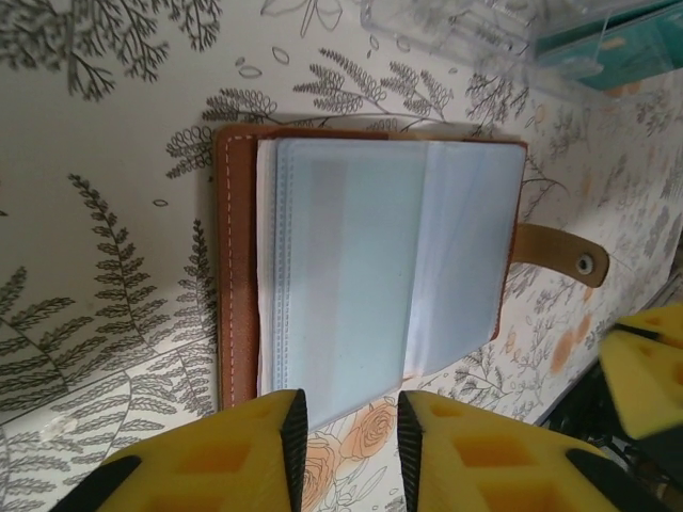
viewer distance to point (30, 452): 0.093 meters
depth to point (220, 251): 0.106 meters
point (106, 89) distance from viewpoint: 0.085 meters
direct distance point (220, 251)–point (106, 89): 0.043 meters
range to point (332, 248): 0.123 meters
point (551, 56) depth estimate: 0.182 meters
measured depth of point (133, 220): 0.095 meters
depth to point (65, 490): 0.101 meters
